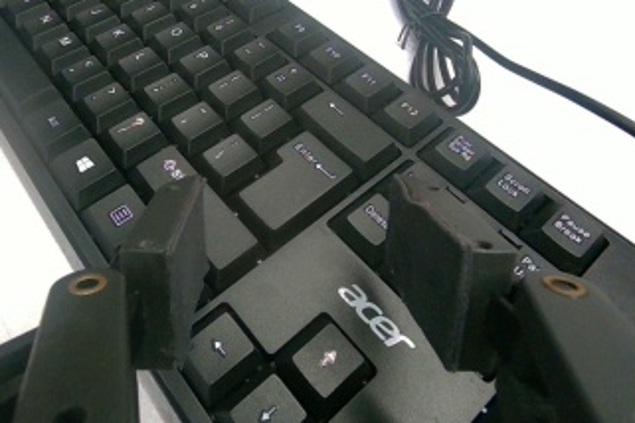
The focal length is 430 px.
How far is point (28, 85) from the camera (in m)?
0.16
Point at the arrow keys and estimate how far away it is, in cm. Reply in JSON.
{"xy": [325, 362], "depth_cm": 10.4}
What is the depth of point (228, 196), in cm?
13.5
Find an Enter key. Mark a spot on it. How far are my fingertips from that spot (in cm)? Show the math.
Where the fingertips would meet: pixel (292, 210), depth ≈ 11.2 cm
Enter key: pixel (303, 180), depth ≈ 13.2 cm
Forward = object depth - fingertip depth = 13.2 - 11.2 = 2.0 cm
Right of the fingertips ≈ 0.5 cm
Down from the fingertips ≈ -0.8 cm
Total distance = √(forward² + right² + down²) = √(2.0² + 0.5² + (-0.8)²) = 2.2 cm
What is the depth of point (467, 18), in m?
0.22
